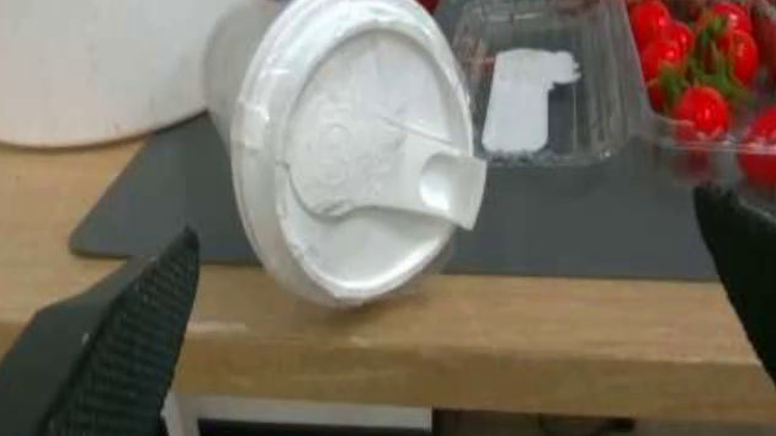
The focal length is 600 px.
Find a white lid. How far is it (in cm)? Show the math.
Pixel: (357, 176)
Opposite edges: (235, 175), (467, 103)
Size in the image = √((467 - 235)² + (175 - 103)²) = 243 px
True size ≈ 8.1 cm
Depth = focal length × true size / size in the image = 600 × 8.1 / 243 = 20.0 cm
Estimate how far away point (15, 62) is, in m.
0.304
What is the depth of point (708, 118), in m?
0.285
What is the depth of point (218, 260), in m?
0.252
